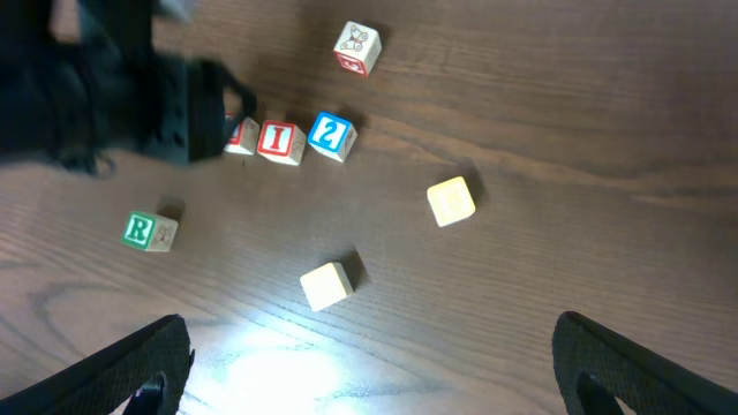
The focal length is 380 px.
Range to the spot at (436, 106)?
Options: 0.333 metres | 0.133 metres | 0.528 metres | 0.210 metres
0.333 metres
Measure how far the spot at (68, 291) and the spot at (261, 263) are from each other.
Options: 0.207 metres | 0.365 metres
0.207 metres
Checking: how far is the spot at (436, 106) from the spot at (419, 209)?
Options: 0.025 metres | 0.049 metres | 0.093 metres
0.093 metres
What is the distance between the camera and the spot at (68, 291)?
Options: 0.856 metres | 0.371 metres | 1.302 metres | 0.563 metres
0.371 metres
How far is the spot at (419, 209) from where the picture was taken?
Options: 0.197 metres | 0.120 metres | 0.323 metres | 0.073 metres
0.323 metres
